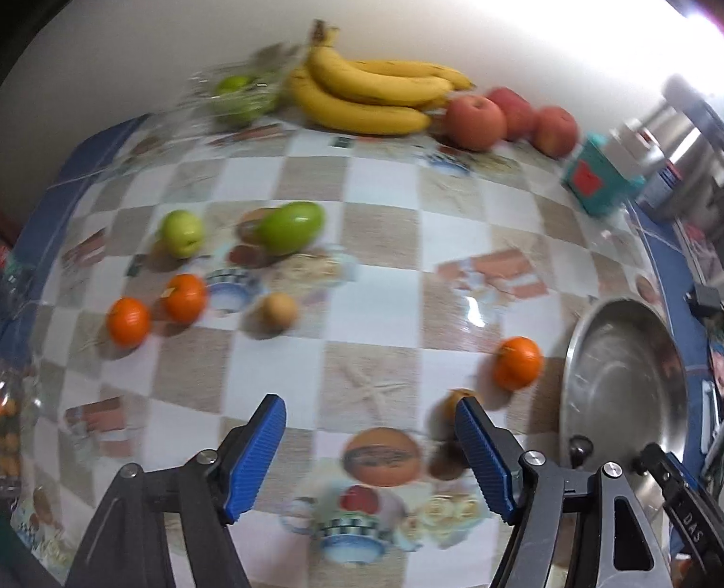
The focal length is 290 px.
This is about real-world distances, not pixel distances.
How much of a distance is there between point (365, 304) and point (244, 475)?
0.498ft

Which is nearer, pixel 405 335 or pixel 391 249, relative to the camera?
pixel 405 335

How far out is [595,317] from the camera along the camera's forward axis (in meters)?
0.185

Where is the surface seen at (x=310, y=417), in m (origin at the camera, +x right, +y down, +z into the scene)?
(-0.033, 0.079, 0.173)

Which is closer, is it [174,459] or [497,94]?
[174,459]

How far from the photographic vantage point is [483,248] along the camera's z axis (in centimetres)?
23.4

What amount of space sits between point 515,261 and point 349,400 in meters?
0.181

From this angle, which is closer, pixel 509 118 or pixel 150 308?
pixel 150 308

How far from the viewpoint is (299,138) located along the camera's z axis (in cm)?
28.6

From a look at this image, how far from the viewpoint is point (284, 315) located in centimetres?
18.3

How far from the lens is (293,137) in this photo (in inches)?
11.33

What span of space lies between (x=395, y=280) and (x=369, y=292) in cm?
2.3

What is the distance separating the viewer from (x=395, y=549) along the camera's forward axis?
134 mm

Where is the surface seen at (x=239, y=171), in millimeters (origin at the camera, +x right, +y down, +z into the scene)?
(-125, -127, 261)

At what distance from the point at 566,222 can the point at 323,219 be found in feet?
0.859

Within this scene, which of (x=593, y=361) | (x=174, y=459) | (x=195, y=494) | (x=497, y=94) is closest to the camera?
(x=195, y=494)

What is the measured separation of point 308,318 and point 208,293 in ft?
0.279

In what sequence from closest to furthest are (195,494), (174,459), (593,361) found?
1. (195,494)
2. (174,459)
3. (593,361)

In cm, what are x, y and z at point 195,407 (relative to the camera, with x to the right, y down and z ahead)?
(-11.8, 7.7, 16.9)

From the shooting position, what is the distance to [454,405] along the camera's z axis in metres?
0.163

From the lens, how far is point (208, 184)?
254mm

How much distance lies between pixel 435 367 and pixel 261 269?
14.8cm

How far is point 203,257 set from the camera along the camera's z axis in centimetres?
22.0
